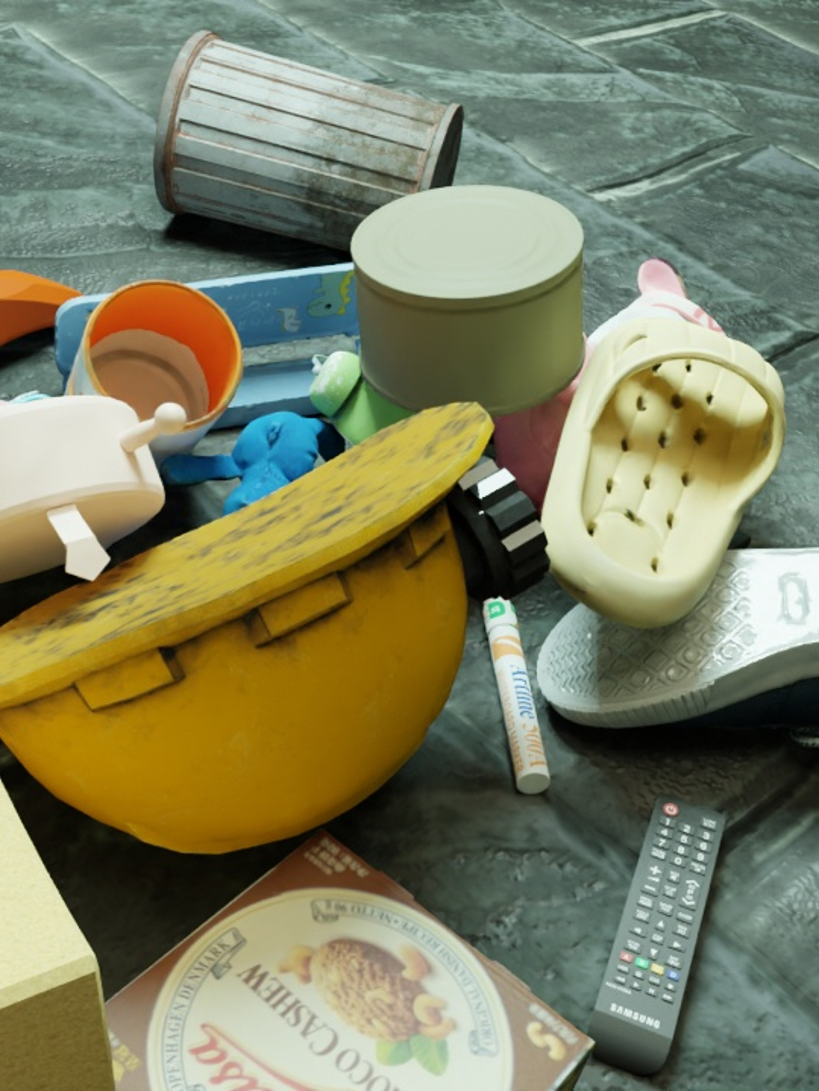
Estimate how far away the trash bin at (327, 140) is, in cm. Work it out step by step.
Opposite edges: (162, 97), (452, 182)
Physical size across the line of sight: about 21.9 cm
Size in the image = sqrt((452 - 162)^2 + (182 - 97)^2) = 302 px
Focal length: about 1390 px
Distance = focal length * physical size / size in the image = 1390 * 21.9 / 302 = 100.8 cm
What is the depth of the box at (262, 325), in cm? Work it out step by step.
Opposite edges: (59, 373), (357, 336)
Physical size across the line of sight: about 18.4 cm
Size in the image = sqrt((357 - 59)^2 + (373 - 336)^2) = 300 px
Distance = focal length * physical size / size in the image = 1390 * 18.4 / 300 = 85.3 cm
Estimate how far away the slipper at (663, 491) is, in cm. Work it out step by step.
Opposite edges: (720, 332), (594, 611)
Physical size across the line of sight: about 15.6 cm
Size in the image = sqrt((720 - 594)^2 + (611 - 332)^2) = 306 px
Distance = focal length * physical size / size in the image = 1390 * 15.6 / 306 = 70.9 cm
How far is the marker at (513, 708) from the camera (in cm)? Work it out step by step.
Opposite edges: (497, 598), (535, 794)
Physical size across the line of sight: about 10.3 cm
Size in the image = sqrt((535 - 497)^2 + (794 - 598)^2) = 200 px
Distance = focal length * physical size / size in the image = 1390 * 10.3 / 200 = 71.6 cm
